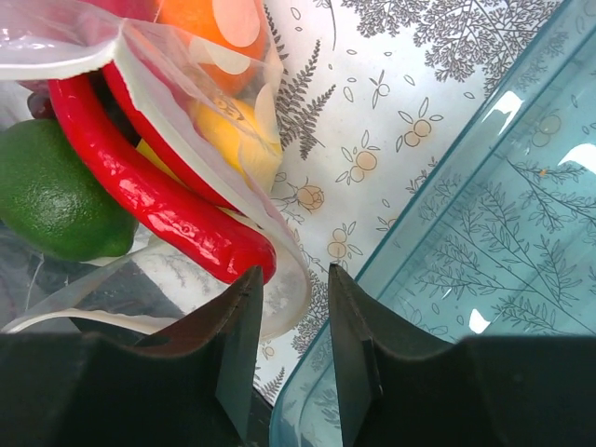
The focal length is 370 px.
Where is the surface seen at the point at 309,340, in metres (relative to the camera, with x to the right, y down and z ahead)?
(0.008, 0.082, 0.265)

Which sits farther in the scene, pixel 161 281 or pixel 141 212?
pixel 161 281

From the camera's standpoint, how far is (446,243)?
0.700 feet

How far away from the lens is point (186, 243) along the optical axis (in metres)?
0.161

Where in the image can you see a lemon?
[233, 130]

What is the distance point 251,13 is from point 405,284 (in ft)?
0.573

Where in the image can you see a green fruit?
(51, 191)

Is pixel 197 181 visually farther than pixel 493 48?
No

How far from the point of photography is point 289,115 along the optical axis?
23.6cm

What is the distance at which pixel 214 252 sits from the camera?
6.35 inches

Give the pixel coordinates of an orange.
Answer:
[200, 23]

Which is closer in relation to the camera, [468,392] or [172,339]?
[468,392]

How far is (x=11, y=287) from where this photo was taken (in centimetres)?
40.9

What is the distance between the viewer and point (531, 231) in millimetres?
195

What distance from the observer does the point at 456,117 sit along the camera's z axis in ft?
0.649

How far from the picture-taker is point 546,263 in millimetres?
195

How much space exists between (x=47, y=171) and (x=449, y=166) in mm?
178

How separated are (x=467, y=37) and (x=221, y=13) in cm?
12.5

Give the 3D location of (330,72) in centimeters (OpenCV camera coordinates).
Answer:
(1.9, -9.4, 22.0)

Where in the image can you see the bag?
(291, 296)
